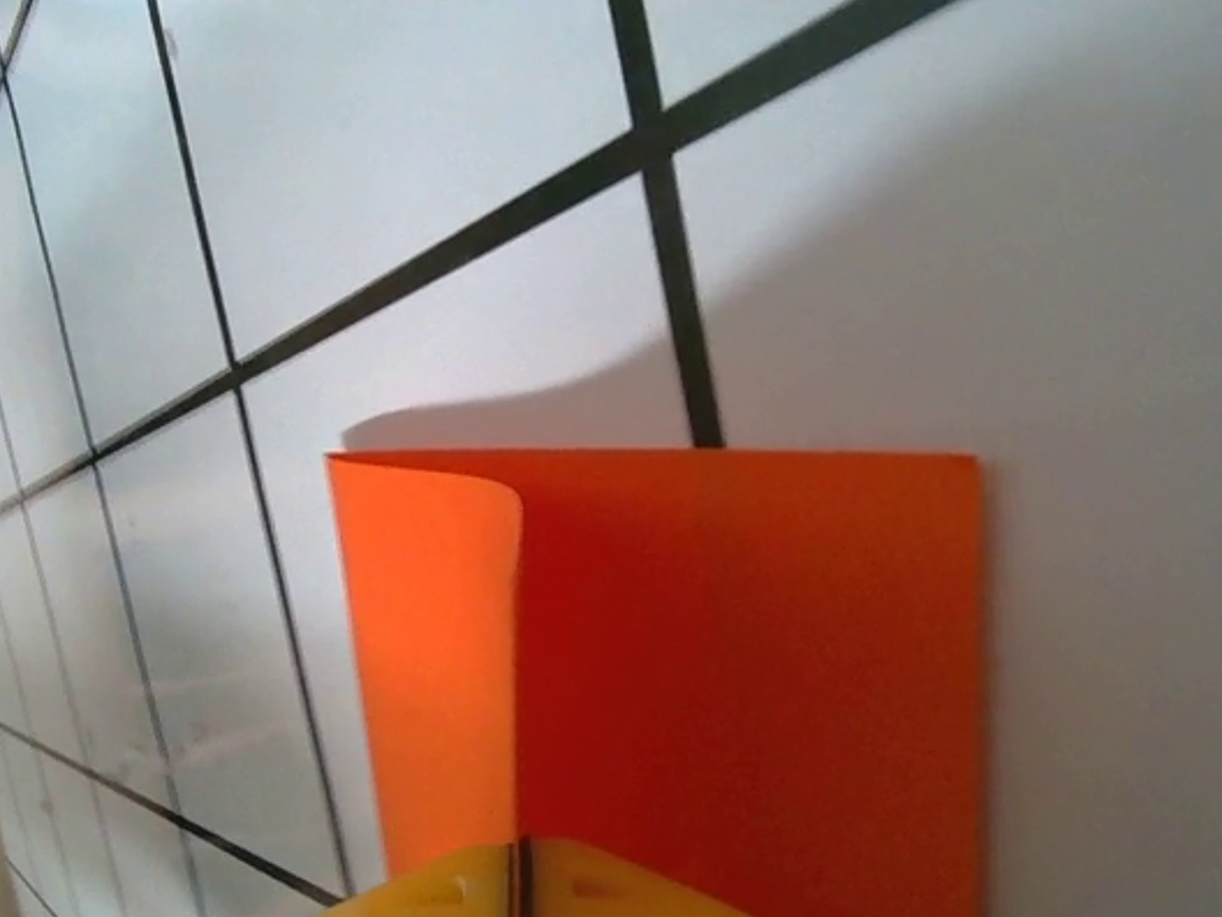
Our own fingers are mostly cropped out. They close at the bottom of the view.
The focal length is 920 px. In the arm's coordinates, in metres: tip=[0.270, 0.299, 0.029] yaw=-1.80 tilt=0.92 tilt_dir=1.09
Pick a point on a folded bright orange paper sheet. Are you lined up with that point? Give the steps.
Folded bright orange paper sheet: at (734, 686)
Going straight down, the gripper lands at: (607, 851)
Gap right in the image: about 0.015 m
Gap up in the image: about 0.024 m
Image right, in the arm's axes = (cos(yaw), sin(yaw)) = (cos(-1.80), sin(-1.80)) = (-0.227, -0.974)
Image up, in the arm's axes = (-sin(yaw), cos(yaw)) = (0.974, -0.227)
Move = gap right * image right + gap up * image up = 0.015 * (-0.227, -0.974) + 0.024 * (0.974, -0.227) = (0.020, -0.020) m
Target = tip + move = (0.270, 0.299) + (0.020, -0.020) = (0.290, 0.279) m
Length of the move = sqrt(0.020^2 + (-0.020)^2) = 0.028 m
Lined up (within 0.02 m)? 0.028 >= 0.02, so no
